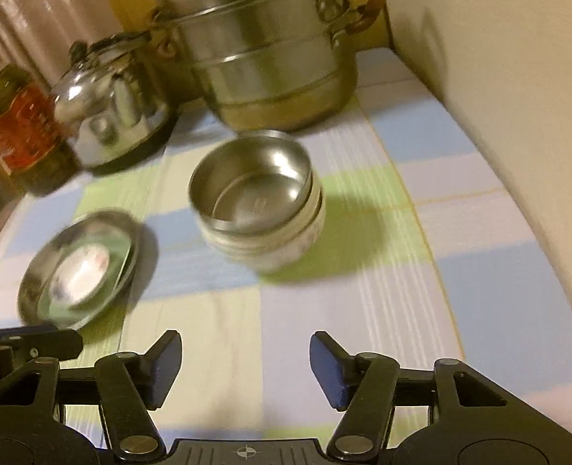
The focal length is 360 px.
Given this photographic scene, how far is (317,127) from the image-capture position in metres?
0.54

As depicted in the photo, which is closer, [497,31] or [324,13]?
[497,31]

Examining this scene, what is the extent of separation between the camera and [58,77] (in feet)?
4.66

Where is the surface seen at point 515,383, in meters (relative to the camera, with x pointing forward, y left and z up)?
(0.238, -0.191, -0.118)

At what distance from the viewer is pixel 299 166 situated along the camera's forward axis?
0.34 meters

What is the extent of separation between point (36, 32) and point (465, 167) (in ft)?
5.89

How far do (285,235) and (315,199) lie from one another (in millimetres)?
43

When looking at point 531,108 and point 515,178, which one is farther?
point 515,178

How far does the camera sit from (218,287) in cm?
38.7

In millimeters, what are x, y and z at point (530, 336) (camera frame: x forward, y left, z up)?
(259, -216, -85)

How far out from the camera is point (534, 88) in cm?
26.6

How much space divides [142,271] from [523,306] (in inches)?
16.87

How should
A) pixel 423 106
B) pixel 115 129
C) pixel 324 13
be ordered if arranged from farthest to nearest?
1. pixel 115 129
2. pixel 423 106
3. pixel 324 13

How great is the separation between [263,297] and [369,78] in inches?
17.74

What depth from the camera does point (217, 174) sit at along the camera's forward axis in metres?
0.36

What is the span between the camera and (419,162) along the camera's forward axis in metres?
0.43

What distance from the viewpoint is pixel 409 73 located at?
1.920ft

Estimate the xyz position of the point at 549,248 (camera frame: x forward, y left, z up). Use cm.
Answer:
(30.5, -27.2, -1.2)

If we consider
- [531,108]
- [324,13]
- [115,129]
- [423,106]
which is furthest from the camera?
[115,129]

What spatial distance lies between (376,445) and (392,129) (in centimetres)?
49.0

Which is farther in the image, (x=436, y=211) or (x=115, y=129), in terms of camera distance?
(x=115, y=129)

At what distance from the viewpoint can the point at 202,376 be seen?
0.32m

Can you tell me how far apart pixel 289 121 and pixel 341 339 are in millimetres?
325
